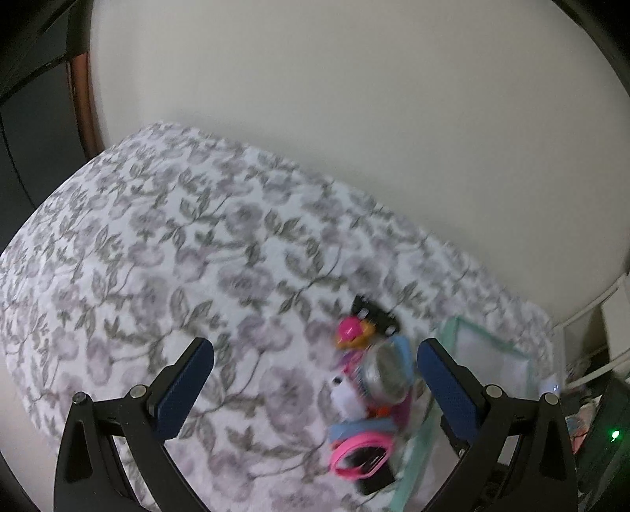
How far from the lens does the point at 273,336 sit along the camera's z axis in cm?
28.0

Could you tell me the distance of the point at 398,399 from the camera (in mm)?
202

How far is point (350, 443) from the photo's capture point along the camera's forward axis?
175 millimetres

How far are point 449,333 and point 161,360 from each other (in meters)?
0.384

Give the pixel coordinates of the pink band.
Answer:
(362, 452)

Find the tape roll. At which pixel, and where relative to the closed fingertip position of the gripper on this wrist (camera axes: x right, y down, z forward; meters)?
[388, 370], offset (0.074, 0.064, 0.088)

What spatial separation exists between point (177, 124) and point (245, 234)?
49.5 centimetres

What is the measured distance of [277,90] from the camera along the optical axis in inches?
15.68

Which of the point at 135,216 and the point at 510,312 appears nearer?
the point at 135,216

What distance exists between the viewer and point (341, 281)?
1.122 ft

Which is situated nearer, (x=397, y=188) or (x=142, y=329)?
(x=142, y=329)

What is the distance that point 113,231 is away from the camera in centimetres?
30.0

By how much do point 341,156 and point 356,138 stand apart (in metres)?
0.053

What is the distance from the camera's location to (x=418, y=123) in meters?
0.343

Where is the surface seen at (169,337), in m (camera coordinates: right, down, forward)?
(-0.174, 0.080, 0.246)

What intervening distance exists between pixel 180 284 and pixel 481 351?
47.4 centimetres

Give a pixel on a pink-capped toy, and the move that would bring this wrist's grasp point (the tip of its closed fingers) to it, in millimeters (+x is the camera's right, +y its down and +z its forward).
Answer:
(350, 331), offset (42, 35, 141)

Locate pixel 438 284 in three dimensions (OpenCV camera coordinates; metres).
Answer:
(0.214, 0.024, 0.377)

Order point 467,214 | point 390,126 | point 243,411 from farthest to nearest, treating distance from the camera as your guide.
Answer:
point 467,214 > point 390,126 > point 243,411

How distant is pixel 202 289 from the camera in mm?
290
